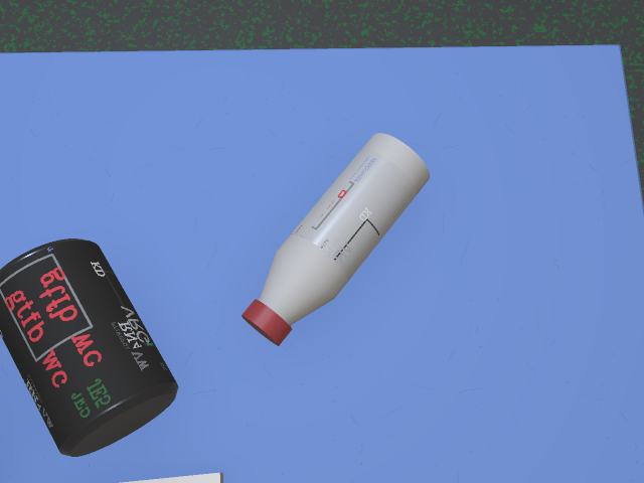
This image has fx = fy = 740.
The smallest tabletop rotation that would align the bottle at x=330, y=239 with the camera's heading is 41°.
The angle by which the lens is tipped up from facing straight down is 18°.
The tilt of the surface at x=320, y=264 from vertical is 72°.
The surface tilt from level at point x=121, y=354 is 37°.
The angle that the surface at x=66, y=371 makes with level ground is 10°.
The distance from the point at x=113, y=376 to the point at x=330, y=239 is 15 cm.
